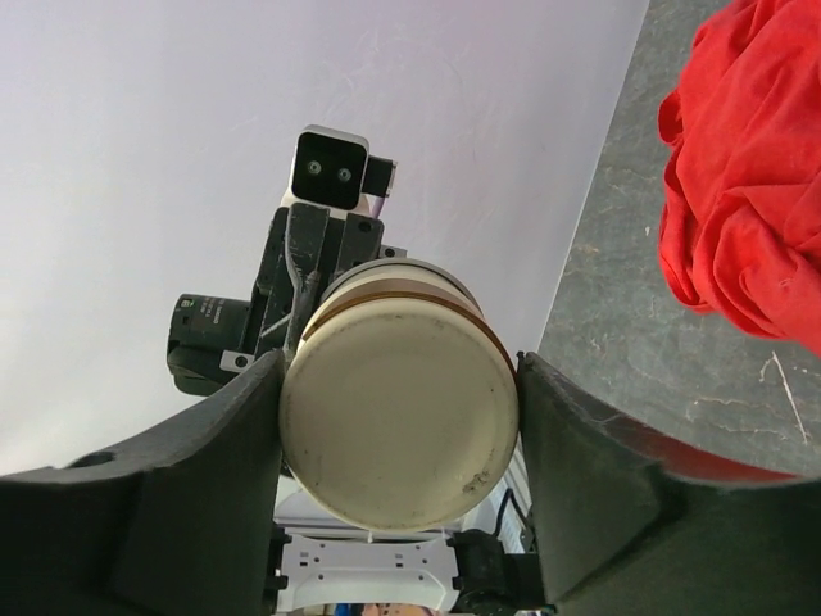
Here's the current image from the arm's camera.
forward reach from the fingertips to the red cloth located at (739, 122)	10.6 in
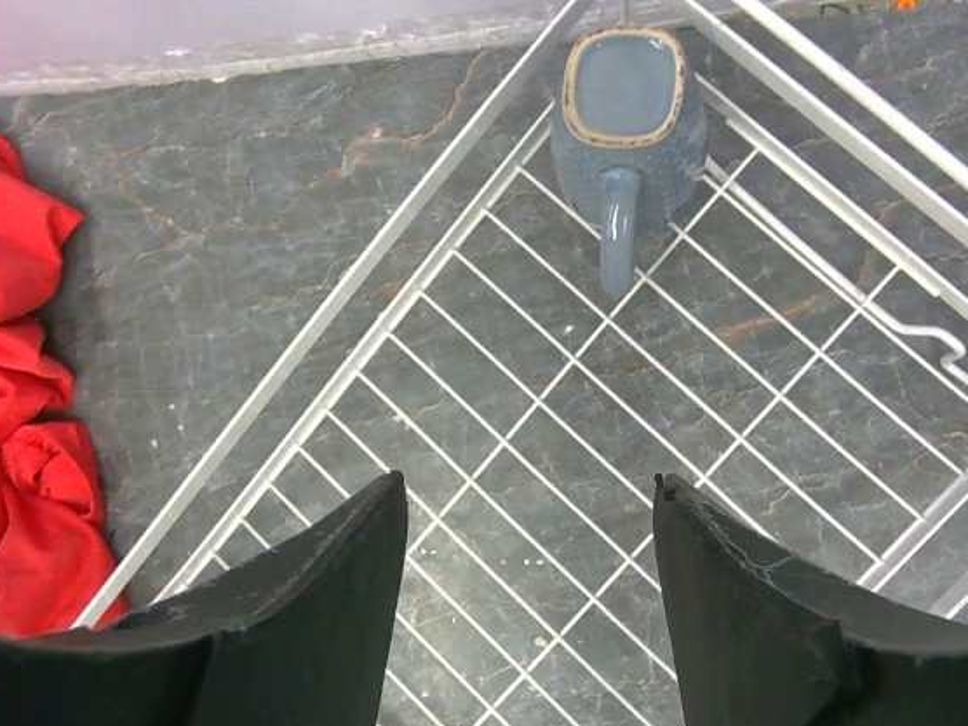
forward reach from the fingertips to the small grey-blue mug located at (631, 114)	6.0 in
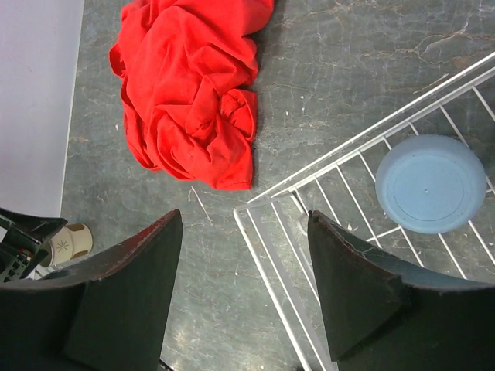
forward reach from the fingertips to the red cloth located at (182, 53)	12.5 in
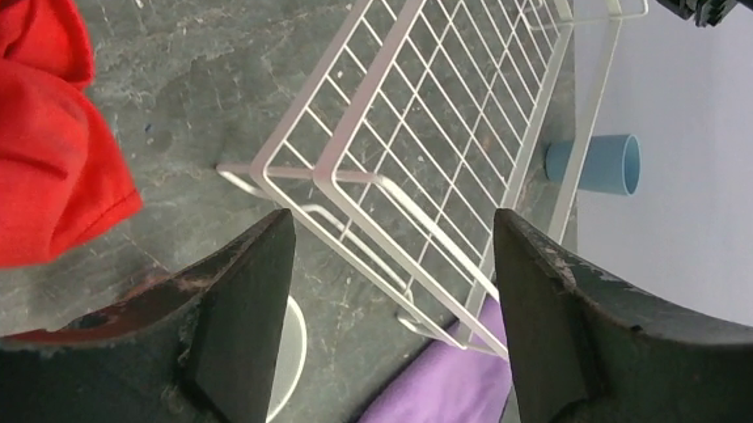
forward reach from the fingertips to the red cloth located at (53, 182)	1.5 in
